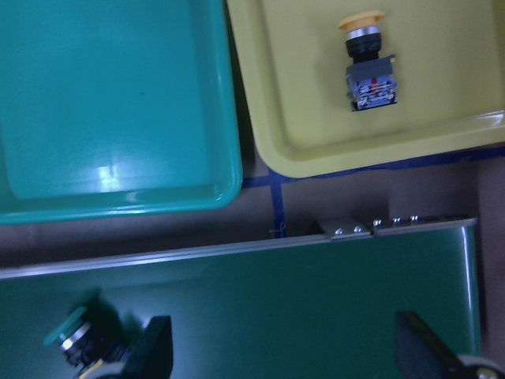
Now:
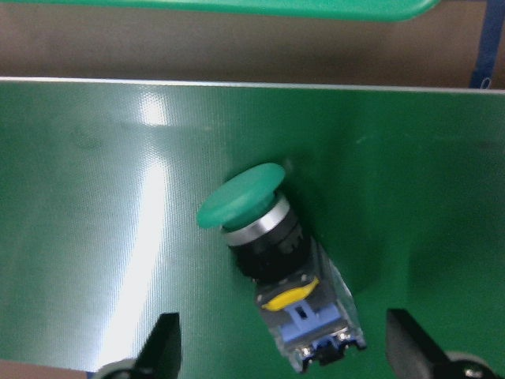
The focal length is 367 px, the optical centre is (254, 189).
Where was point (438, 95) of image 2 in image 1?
[225, 256]
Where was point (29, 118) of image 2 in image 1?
[27, 295]
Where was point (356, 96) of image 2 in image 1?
[188, 262]
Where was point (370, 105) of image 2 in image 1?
[196, 265]
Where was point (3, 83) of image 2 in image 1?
[12, 280]
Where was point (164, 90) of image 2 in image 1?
[95, 272]
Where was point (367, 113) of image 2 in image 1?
[195, 269]
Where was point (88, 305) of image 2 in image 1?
out of view
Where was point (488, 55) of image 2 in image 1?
[279, 211]
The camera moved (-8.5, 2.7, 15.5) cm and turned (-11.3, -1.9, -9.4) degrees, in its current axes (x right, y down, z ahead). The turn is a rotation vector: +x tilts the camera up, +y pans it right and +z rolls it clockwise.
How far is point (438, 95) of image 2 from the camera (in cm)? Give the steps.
Same point in image 1: (225, 256)
Lens distortion: small
Without the rotation = (225, 256) rotated by (11.3, 1.9, 9.4) degrees = (233, 179)
Shift in x = 233 - 438 = -205 px
Pixels from centre = 233 - 254 = -21 px
Depth = (focal length * move right - pixels from centre * move ahead) / shift = (367 * (-8.5) - (-21) * 15.5) / (-205) = (-3119.5 - (-325.5)) / (-205) = -2794 / (-205) = 13.6 cm
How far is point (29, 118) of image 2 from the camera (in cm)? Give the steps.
Same point in image 1: (27, 295)
Lens distortion: small
Without the rotation = (27, 295) rotated by (11.3, 1.9, 9.4) degrees = (41, 184)
Shift in y = 184 - 118 = 66 px
Pixels from centre = 184 - 189 = -5 px
Depth = (focal length * move down - pixels from centre * move ahead) / shift = (367 * 2.7 - (-5) * 15.5) / 66 = (990.9 - (-77.5)) / 66 = 1068.4 / 66 = 16.2 cm
